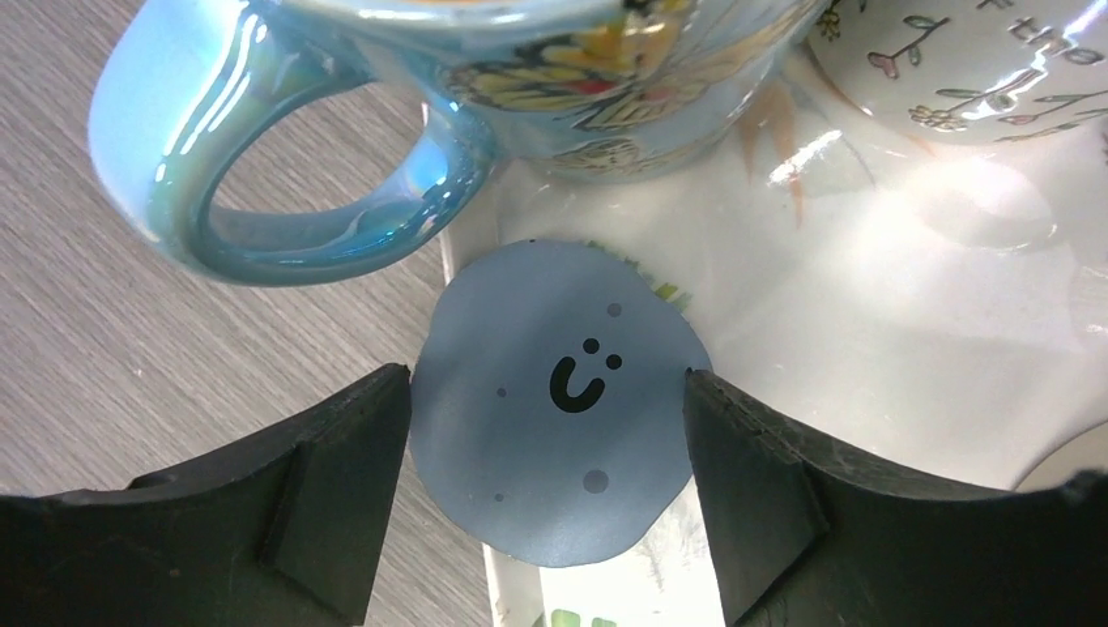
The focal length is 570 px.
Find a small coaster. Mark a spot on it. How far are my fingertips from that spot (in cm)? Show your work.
Where the fingertips would meet: pixel (544, 385), depth ≈ 14.9 cm
Small coaster: pixel (559, 355), depth ≈ 14.1 cm
Ahead = object depth - fingertip depth = 14.1 - 14.9 = -0.8 cm
Right of the fingertips ≈ 0.4 cm
Down from the fingertips ≈ -0.8 cm
Distance = √(ahead² + right² + down²) = √((-0.8)² + 0.4² + (-0.8)²) = 1.2 cm
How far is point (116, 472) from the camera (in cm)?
19.9
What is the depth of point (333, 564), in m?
0.101
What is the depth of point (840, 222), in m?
0.147
